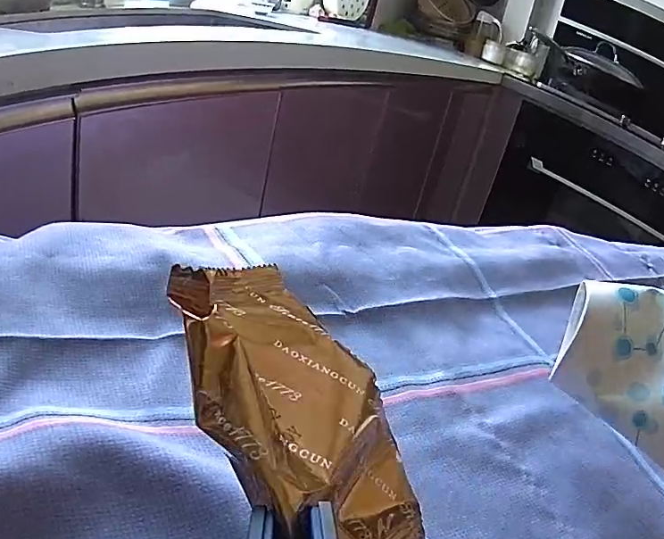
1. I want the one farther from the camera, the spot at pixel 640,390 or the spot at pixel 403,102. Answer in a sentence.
As for the spot at pixel 640,390 and the spot at pixel 403,102, the farther away is the spot at pixel 403,102.
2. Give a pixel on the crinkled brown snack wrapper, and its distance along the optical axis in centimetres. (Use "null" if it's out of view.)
292,412, 12.5 cm
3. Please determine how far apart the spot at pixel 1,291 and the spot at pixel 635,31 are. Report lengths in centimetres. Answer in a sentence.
The direct distance between the spot at pixel 1,291 and the spot at pixel 635,31 works out to 207.0 cm.
